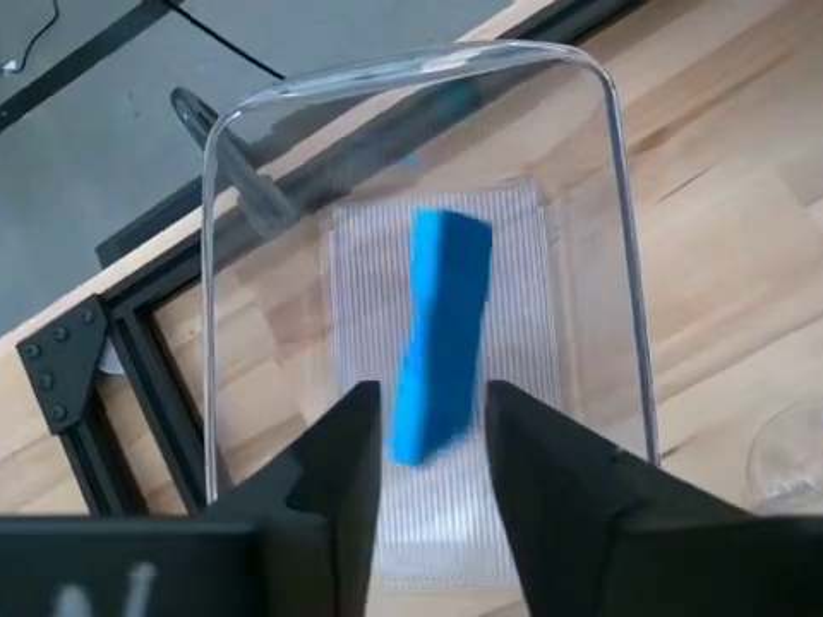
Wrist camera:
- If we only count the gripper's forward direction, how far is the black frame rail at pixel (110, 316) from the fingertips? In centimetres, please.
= 20.0
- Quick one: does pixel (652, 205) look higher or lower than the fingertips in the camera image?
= higher
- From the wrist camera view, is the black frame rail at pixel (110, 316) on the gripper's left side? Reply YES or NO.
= YES
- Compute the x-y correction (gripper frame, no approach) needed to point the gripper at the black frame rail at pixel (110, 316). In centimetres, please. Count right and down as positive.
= (-16.9, 5.4)
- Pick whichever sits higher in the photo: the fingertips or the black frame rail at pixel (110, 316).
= the black frame rail at pixel (110, 316)
